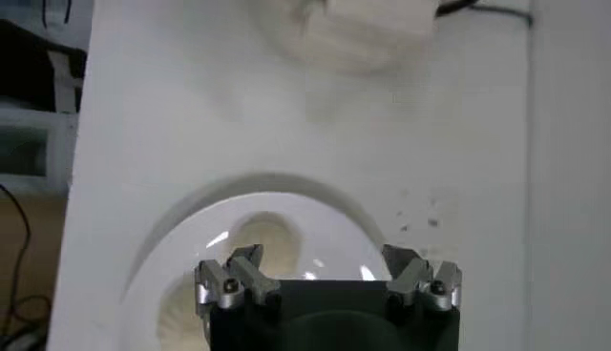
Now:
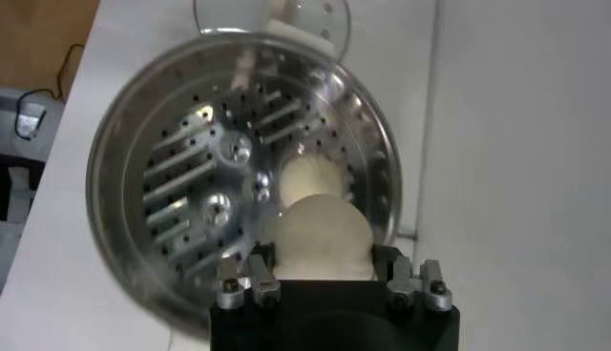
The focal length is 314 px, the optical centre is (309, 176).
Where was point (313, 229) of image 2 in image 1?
out of view
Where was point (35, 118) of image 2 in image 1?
[61, 10]
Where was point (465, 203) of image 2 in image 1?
out of view
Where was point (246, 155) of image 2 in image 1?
out of view
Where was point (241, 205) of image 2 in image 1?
out of view
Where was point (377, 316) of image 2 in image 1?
on the gripper
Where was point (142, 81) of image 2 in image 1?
out of view
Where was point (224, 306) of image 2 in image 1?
on the gripper
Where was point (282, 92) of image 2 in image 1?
out of view
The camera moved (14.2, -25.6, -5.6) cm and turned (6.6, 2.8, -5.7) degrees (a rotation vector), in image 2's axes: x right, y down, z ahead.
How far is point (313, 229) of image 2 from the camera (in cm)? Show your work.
Same point in image 1: out of view, so can't triangulate
Depth by eye ≈ 22.6 cm
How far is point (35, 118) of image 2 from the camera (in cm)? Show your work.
Same point in image 1: (61, 10)
Lens distortion: small
Corrected for the turn = (61, 10) rotated by (-6.6, -2.8, 5.7) degrees = (66, 25)
Parallax in y = 25 - 118 = -93 px
Pixels from centre = 25 - 176 = -151 px
Depth = (focal length · move down - pixels from centre · move ahead) / parallax = (314 · (-25.6) - (-151) · (-5.6)) / (-93) = (-8038.4 - 845.6) / (-93) = -8884 / (-93) = 95.5 cm
